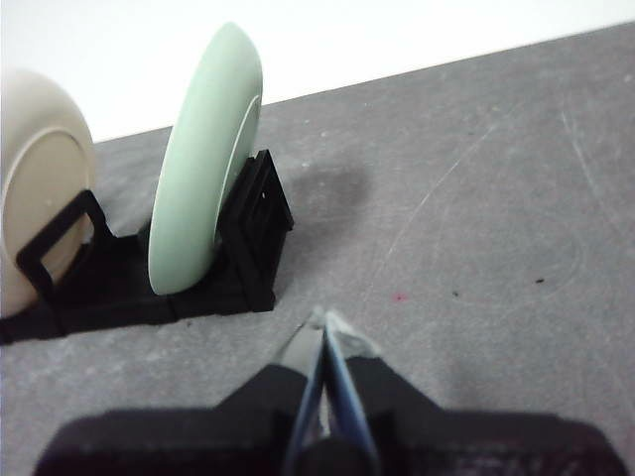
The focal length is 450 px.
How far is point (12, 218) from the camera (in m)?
0.32
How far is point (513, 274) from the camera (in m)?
0.30
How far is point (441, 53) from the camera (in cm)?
70.4
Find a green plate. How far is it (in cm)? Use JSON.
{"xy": [210, 144], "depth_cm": 24.8}
